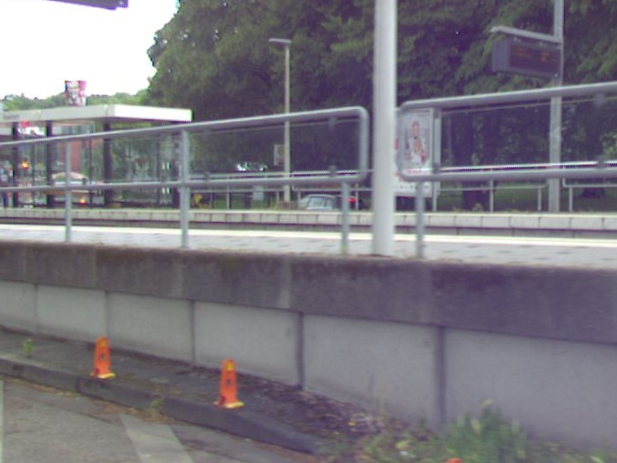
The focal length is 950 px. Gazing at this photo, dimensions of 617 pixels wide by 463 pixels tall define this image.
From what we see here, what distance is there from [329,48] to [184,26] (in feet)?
52.5

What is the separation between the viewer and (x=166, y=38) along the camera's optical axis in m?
45.4

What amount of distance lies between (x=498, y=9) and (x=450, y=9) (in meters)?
1.60

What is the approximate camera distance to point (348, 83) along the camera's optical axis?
31970mm

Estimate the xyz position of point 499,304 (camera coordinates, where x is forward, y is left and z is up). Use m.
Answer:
(4.86, -1.00, -0.37)

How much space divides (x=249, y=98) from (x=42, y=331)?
35536 mm

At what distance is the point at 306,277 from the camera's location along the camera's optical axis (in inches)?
235

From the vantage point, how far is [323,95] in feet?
115

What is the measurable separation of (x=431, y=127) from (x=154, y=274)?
13122 mm

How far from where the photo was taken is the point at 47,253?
8.42 meters

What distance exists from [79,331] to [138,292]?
3.69ft

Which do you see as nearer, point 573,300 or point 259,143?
point 573,300

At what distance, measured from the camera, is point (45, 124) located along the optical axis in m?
27.8

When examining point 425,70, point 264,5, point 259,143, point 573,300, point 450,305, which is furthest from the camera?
point 259,143

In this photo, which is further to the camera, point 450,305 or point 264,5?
point 264,5

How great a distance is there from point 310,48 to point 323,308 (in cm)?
2844

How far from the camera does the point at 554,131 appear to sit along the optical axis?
117ft

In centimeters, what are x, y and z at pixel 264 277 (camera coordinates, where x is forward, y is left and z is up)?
(628, 26, -28)

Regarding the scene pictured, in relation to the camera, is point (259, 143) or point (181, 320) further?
point (259, 143)

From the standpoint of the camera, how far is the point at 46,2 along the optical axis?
10.9 metres

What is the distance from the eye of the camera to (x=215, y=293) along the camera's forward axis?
21.9ft

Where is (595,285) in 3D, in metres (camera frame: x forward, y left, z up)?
(4.44, -1.39, -0.25)

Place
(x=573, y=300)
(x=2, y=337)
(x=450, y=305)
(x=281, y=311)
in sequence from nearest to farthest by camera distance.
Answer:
(x=573, y=300), (x=450, y=305), (x=281, y=311), (x=2, y=337)
